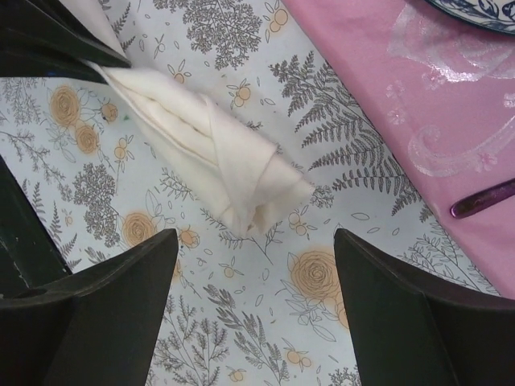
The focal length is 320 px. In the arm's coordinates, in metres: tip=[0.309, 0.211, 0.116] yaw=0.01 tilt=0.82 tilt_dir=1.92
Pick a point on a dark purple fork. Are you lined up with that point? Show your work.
Dark purple fork: at (476, 203)
Going straight down, the gripper lands at: (284, 217)
Error right in the picture ≈ 0.116 m
Error up in the picture ≈ 0.009 m
Picture right, in the arm's axes = (cos(yaw), sin(yaw)) = (cos(0.01), sin(0.01)) = (1.000, 0.010)
Picture up, in the arm's axes = (-sin(yaw), cos(yaw)) = (-0.010, 1.000)
Move = error right × picture right + error up × picture up = 0.116 × (1.000, 0.010) + 0.009 × (-0.010, 1.000) = (0.116, 0.010) m
Goal = tip + move = (0.309, 0.211) + (0.116, 0.010) = (0.425, 0.221) m
Distance to move = √(0.116² + 0.010²) = 0.116 m
Lined up (within 0.02 m)? 0.116 ≥ 0.02, so no
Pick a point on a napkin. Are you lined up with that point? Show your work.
Napkin: at (249, 188)
Going straight down, the gripper lands at: (284, 217)
Error right in the picture ≈ -0.017 m
Error up in the picture ≈ 0.019 m
Picture right, in the arm's axes = (cos(yaw), sin(yaw)) = (cos(0.01), sin(0.01)) = (1.000, 0.010)
Picture up, in the arm's axes = (-sin(yaw), cos(yaw)) = (-0.010, 1.000)
Move = error right × picture right + error up × picture up = -0.017 × (1.000, 0.010) + 0.019 × (-0.010, 1.000) = (-0.017, 0.019) m
Goal = tip + move = (0.309, 0.211) + (-0.017, 0.019) = (0.292, 0.230) m
Distance to move = √((-0.017)² + 0.019²) = 0.025 m
Lined up (within 0.02 m)? 0.025 ≥ 0.02, so no
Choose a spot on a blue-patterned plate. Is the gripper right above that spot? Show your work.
Blue-patterned plate: at (494, 15)
Going straight down, the gripper lands at: (284, 217)
Error right in the picture ≈ 0.111 m
Error up in the picture ≈ 0.115 m
Picture right, in the arm's axes = (cos(yaw), sin(yaw)) = (cos(0.01), sin(0.01)) = (1.000, 0.010)
Picture up, in the arm's axes = (-sin(yaw), cos(yaw)) = (-0.010, 1.000)
Move = error right × picture right + error up × picture up = 0.111 × (1.000, 0.010) + 0.115 × (-0.010, 1.000) = (0.110, 0.116) m
Goal = tip + move = (0.309, 0.211) + (0.110, 0.116) = (0.419, 0.327) m
Distance to move = √(0.110² + 0.116²) = 0.160 m
Lined up (within 0.02 m)? 0.160 ≥ 0.02, so no
